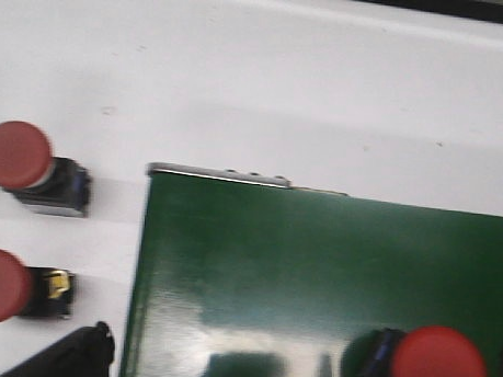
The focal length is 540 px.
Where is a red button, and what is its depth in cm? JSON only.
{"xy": [438, 369], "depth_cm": 21.8}
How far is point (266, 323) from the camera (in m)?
0.280
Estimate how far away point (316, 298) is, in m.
0.285
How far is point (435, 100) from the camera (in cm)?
39.6
